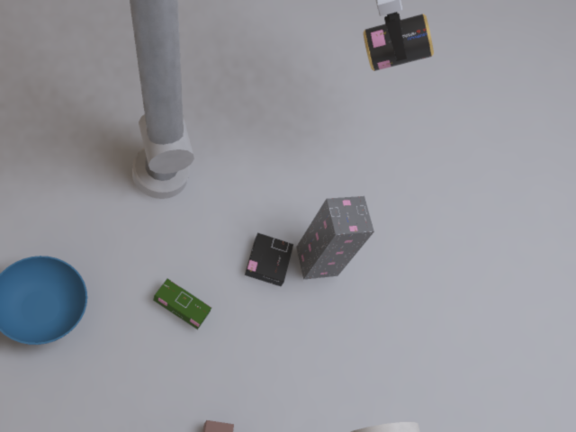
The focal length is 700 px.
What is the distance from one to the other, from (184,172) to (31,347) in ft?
1.411

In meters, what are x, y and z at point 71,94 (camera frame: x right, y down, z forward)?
(-0.445, -0.251, 1.436)

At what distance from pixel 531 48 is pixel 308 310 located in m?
0.998

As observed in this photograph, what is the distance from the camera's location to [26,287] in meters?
1.231

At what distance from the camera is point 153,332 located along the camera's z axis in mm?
1256

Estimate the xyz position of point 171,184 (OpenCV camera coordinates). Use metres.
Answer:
(-0.227, -0.060, 1.359)

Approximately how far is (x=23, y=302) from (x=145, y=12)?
0.579 meters

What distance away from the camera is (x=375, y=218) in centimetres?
148.2

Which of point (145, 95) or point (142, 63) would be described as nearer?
point (142, 63)

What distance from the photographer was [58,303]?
48.55 inches

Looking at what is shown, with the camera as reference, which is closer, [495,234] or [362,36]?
[495,234]

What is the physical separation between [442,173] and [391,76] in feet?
0.897

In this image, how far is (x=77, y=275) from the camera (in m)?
1.223

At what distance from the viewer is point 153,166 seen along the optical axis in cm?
127.1

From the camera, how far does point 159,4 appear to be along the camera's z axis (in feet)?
3.014

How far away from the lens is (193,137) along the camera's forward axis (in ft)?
4.794

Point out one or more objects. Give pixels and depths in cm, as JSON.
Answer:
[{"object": "box", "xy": [269, 259], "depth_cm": 134.8}]

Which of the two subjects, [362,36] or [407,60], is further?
[362,36]
